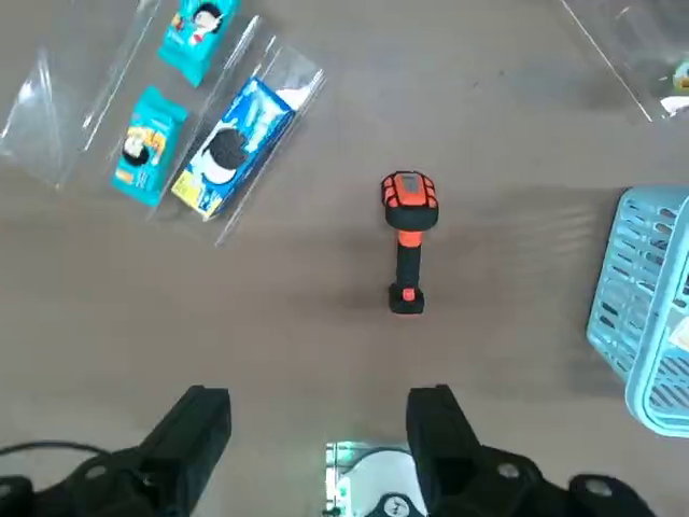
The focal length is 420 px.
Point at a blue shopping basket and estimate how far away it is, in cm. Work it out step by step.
Position in the image: (637, 323)
Edges: (637, 187), (637, 419)
Size in the image = 419 - 187 = 232 px
Real size ≈ 30.9 cm
Depth = focal length · real size / size in the image = 420 · 30.9 / 232 = 55.9 cm
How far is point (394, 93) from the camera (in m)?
0.573
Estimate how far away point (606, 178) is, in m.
0.602
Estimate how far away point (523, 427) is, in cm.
72.3
